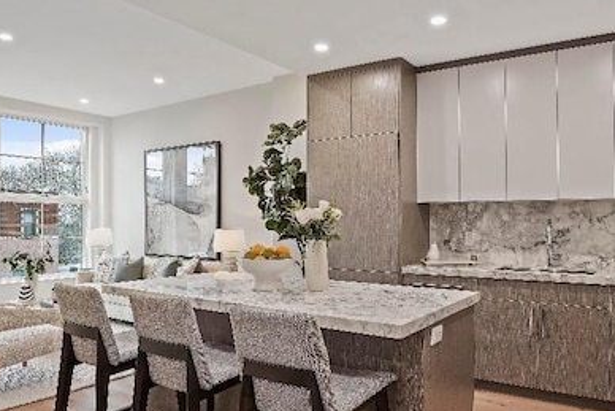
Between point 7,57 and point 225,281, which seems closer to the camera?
point 225,281

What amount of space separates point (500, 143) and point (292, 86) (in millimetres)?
2451

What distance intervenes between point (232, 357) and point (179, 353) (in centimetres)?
36

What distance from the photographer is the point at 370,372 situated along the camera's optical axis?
7.16 feet

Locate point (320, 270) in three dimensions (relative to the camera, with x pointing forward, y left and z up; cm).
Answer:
(271, -7, -34)

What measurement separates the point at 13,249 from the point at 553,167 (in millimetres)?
6639

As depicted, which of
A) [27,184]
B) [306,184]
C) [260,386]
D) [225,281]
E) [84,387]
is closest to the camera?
[260,386]

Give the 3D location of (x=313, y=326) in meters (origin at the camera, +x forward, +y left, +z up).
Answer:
(1.76, -0.02, -0.42)

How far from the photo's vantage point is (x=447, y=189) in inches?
175

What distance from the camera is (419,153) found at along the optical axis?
4590mm

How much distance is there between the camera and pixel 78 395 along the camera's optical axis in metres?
3.86

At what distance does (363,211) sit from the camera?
449 centimetres

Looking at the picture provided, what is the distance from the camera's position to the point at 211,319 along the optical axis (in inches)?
113

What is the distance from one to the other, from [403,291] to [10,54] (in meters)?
4.58

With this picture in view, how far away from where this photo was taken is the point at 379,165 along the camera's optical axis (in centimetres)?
445

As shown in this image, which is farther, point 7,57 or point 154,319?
point 7,57

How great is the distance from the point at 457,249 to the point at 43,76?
4832 mm

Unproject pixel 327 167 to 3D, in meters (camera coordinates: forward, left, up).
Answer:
(4.74, -0.19, 0.35)

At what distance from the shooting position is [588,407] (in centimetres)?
351

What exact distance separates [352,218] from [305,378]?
9.31 ft

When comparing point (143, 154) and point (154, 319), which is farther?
point (143, 154)

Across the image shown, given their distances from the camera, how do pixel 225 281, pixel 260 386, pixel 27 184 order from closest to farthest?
1. pixel 260 386
2. pixel 225 281
3. pixel 27 184

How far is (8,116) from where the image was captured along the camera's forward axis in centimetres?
702
